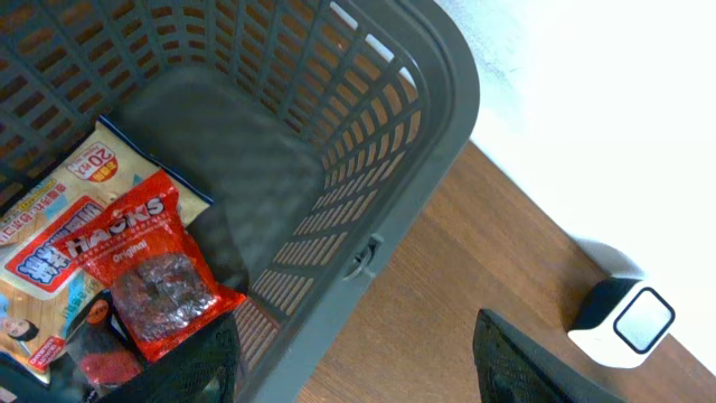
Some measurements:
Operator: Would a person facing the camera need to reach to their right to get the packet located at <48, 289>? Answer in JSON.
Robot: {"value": "yes"}
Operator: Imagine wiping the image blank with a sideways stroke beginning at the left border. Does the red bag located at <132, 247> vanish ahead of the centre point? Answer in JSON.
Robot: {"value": "yes"}
